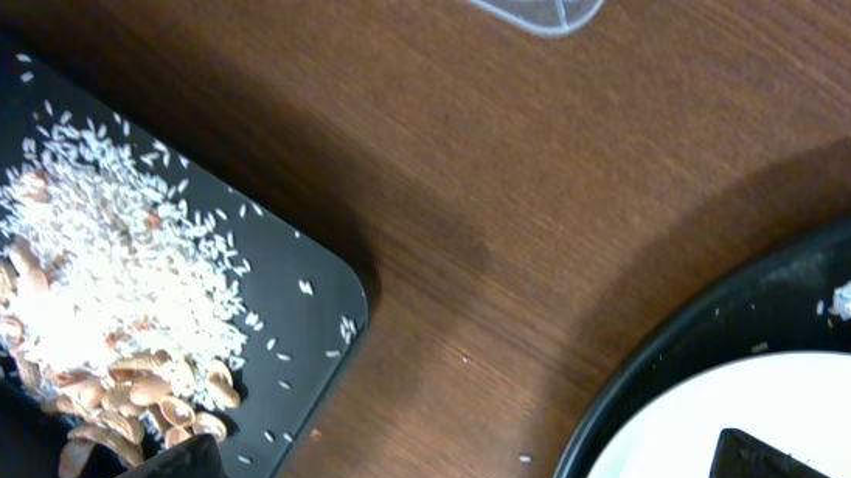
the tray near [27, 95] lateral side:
Left.
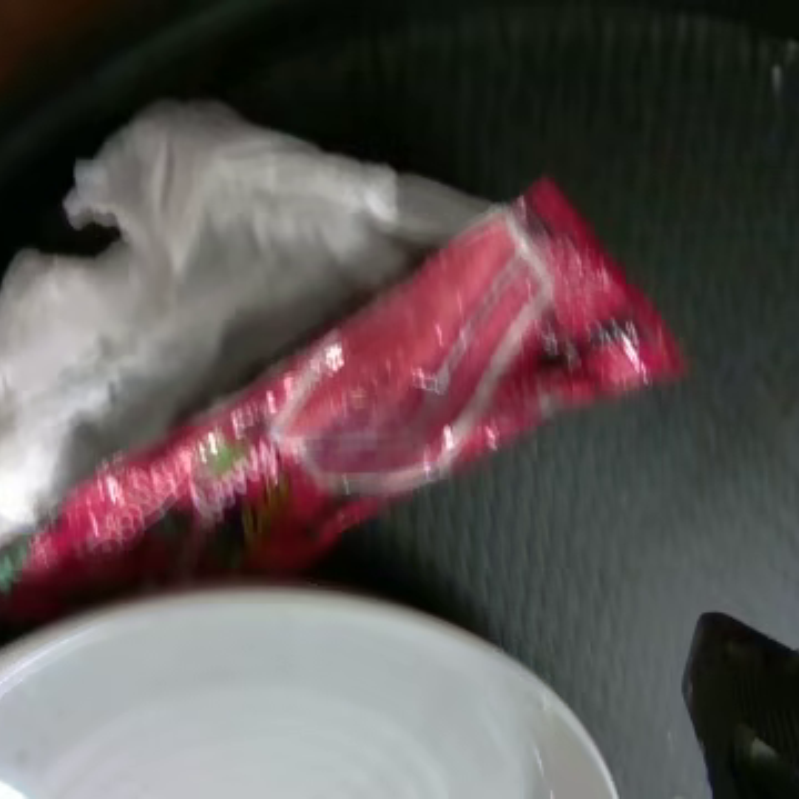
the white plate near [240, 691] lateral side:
Left.
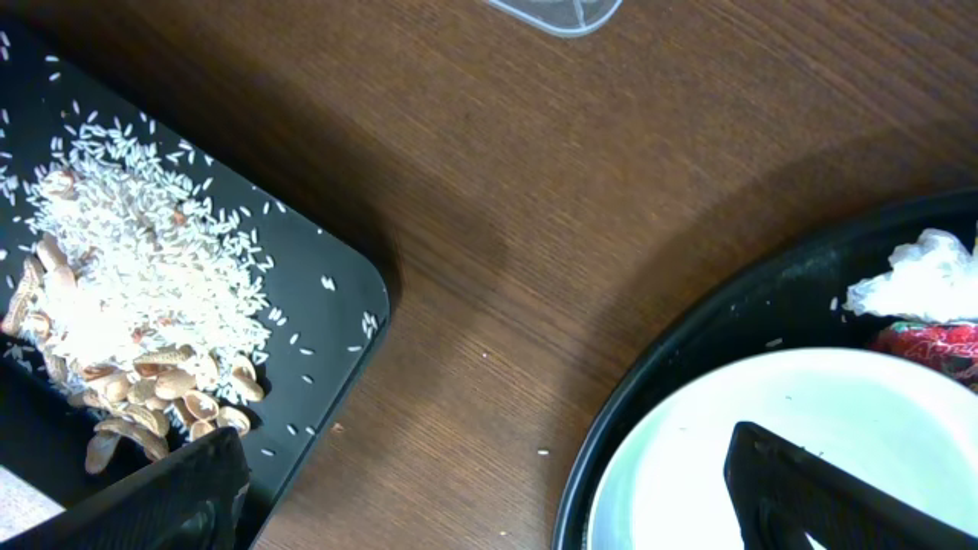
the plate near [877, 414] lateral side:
Right.
